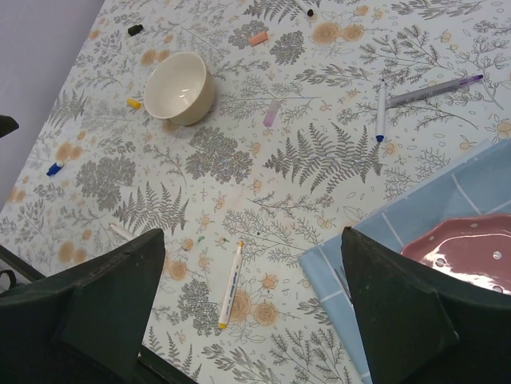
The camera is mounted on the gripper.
To be in line with the white pen at pixel (236, 263), the fingertips should slide 1 inch left.
The TCP must translate sideways to align with the cream bowl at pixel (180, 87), by 5 inches left.
The arm's lateral step to align the jaws with the flowery cloth at pixel (224, 180) is 2 inches left.
In the pointing direction, the distance still to close between the jaws and the cream bowl is 16 inches.
